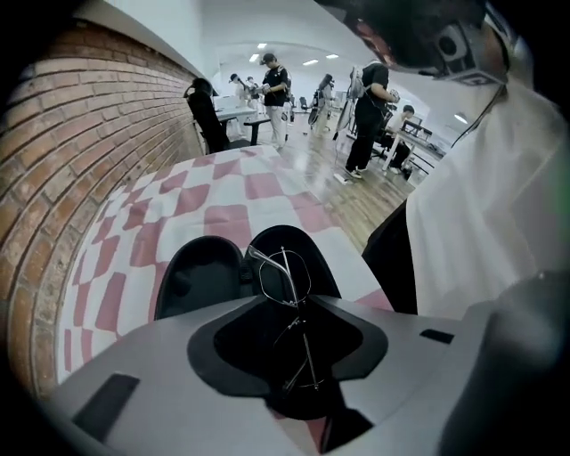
Question: i need the depth for the spot at (274, 171)
I need it in centimeters. Format: JSON
Answer: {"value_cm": 27.3}

Question: What's the straight distance from the spot at (274, 171) over to the spot at (353, 203) in centimeters? Format: JSON
Answer: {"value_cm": 132.9}

Question: the spot at (316, 125) vs the spot at (353, 203), which is further away
Format: JSON
Answer: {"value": "spot at (316, 125)"}

Question: how far apart the spot at (242, 113) and the spot at (166, 240)
I need it in centimeters. Format: JSON
Answer: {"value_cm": 181.5}

Question: distance from the spot at (323, 235) to the spot at (344, 223) in centimeters? Format: JSON
Answer: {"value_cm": 111.5}

Question: Would the spot at (323, 235) be more than 25 centimeters from the camera in this shot? Format: JSON
Answer: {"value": false}

Question: The spot at (242, 113) is how far from the camera in centimeters? Format: JSON
Answer: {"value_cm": 127.0}

